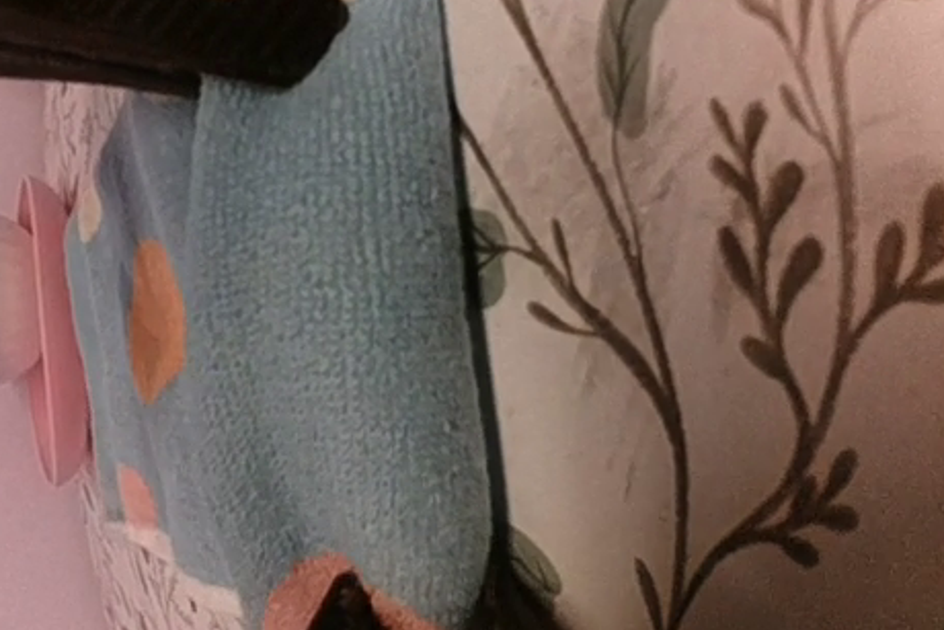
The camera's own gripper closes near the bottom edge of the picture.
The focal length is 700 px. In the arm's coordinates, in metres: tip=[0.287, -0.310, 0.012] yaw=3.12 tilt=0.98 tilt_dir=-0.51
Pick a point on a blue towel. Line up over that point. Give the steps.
Blue towel: pixel (267, 257)
Where the gripper would land: (473, 581)
Offset right in the image ≈ -0.007 m
Offset up in the image ≈ 0.051 m
Image right, in the arm's axes = (cos(yaw), sin(yaw)) = (cos(3.12), sin(3.12)) = (-1.000, 0.022)
Image up, in the arm's axes = (-sin(yaw), cos(yaw)) = (-0.022, -1.000)
Move = offset right · image right + offset up · image up = -0.007 · (-1.000, 0.022) + 0.051 · (-0.022, -1.000) = (0.006, -0.051) m
Goal = tip + move = (0.287, -0.310) + (0.006, -0.051) = (0.293, -0.361) m
Distance to move = √(0.006² + (-0.051)²) = 0.051 m
Already lined up (within 0.02 m)? 0.051 ≥ 0.02, so no
